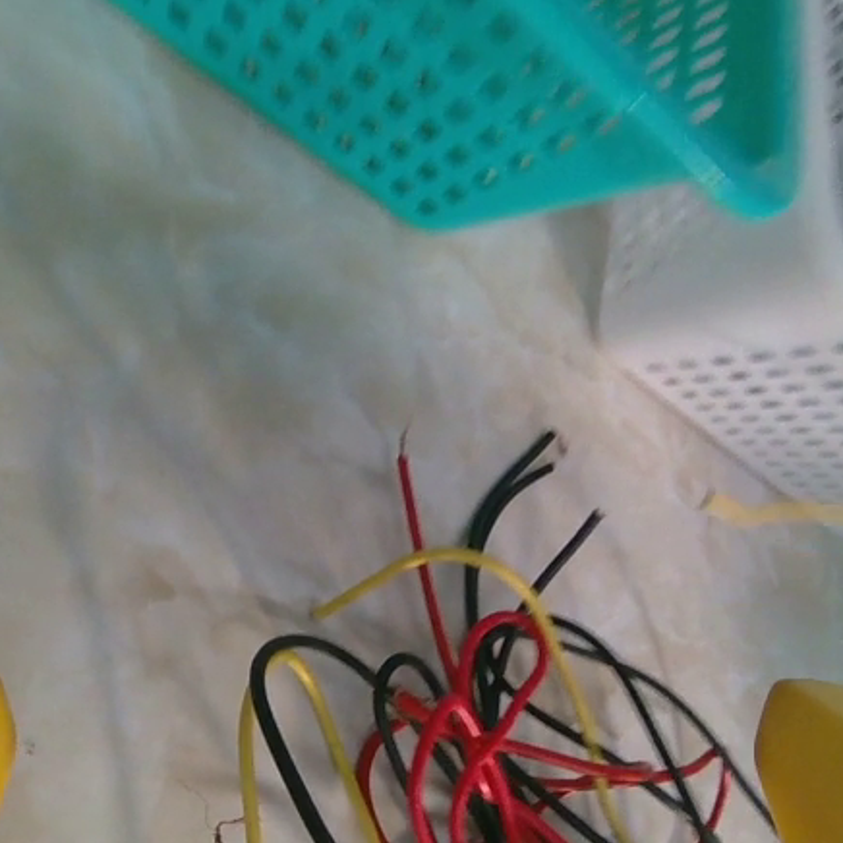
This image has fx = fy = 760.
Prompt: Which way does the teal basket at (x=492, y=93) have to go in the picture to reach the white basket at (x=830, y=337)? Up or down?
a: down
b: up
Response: a: down

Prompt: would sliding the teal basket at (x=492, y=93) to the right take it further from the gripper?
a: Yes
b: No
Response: a: Yes

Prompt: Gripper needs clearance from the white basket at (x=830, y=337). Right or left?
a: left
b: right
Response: a: left

